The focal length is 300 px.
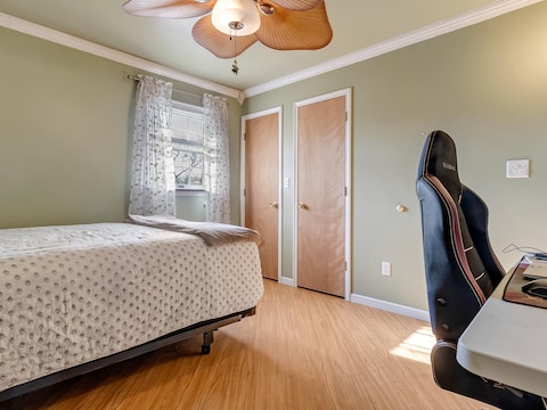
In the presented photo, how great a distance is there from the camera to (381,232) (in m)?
2.80

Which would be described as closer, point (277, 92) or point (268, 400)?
point (268, 400)

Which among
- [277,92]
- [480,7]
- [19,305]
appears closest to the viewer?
[19,305]

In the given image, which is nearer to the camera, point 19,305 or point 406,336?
point 19,305

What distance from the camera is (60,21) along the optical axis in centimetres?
251

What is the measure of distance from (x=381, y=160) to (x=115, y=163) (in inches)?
101

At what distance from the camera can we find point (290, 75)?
349 cm

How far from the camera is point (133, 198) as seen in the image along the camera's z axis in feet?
10.2

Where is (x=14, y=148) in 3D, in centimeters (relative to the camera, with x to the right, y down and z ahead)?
(-209, -46, 253)

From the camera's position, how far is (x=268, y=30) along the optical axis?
1.77 meters

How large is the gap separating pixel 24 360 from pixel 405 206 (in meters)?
2.63

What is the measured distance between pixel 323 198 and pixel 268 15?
195cm

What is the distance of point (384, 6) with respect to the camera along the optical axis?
7.19ft

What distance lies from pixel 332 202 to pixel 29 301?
8.27 feet

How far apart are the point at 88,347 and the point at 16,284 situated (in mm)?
439

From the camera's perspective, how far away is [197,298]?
1862 mm

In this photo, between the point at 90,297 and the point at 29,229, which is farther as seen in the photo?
the point at 29,229

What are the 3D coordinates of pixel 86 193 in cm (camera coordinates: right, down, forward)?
(-174, -11, 290)

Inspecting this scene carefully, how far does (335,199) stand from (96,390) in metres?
2.41

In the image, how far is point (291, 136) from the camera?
3551mm

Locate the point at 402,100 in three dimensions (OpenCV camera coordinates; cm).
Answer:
(114, -92, 265)

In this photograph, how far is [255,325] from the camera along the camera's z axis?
2.46m

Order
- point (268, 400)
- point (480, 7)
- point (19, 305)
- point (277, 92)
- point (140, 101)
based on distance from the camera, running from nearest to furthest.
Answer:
1. point (19, 305)
2. point (268, 400)
3. point (480, 7)
4. point (140, 101)
5. point (277, 92)
